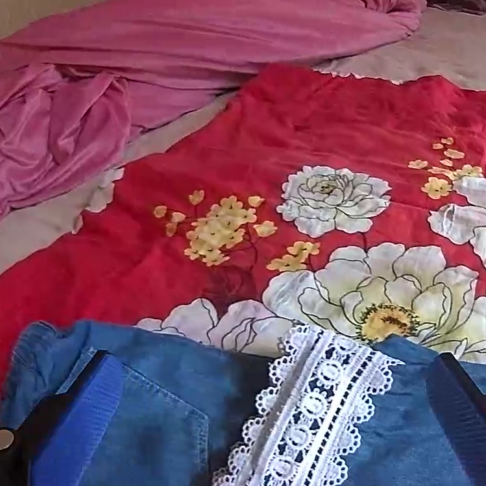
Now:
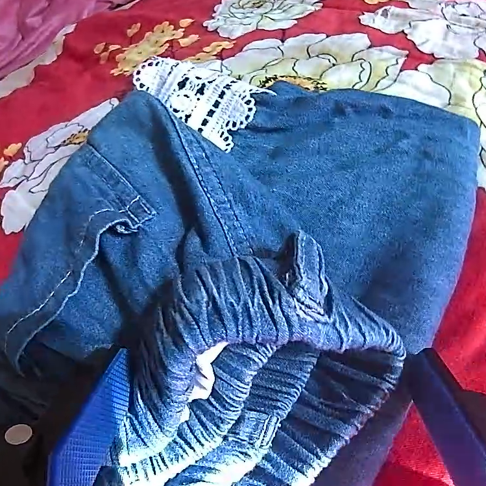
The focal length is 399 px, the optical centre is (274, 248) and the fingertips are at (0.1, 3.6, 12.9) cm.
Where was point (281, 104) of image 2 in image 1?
[410, 373]
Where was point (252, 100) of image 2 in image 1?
[390, 372]
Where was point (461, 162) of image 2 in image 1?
out of view
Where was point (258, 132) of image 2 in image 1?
[395, 403]
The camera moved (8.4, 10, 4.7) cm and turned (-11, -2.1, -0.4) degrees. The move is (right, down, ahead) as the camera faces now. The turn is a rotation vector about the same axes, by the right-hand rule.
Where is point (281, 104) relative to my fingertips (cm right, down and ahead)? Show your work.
In image 1: (410, 373)
Lens distortion: too large to triangulate
Depth by eye ≈ 17.3 cm
Right of the camera ≈ 0.3 cm
Down from the camera ≈ -6.5 cm
From the fingertips = (right, down, depth) − fingertips = (0.3, -6.5, 17.3) − (0.1, 3.6, 12.9) = (0.2, -10.1, 4.4) cm
Is that point where the fingertips would close? no
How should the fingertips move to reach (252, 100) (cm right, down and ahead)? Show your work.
In image 1: (390, 372)
Lens distortion: too large to triangulate
Depth by eye ≈ 17.4 cm
Right of the camera ≈ -1.0 cm
Down from the camera ≈ -6.8 cm
From the fingertips = (right, down, depth) − fingertips = (-1.0, -6.8, 17.4) − (0.1, 3.6, 12.9) = (-1.1, -10.4, 4.5) cm
Is that point where the fingertips would close? no
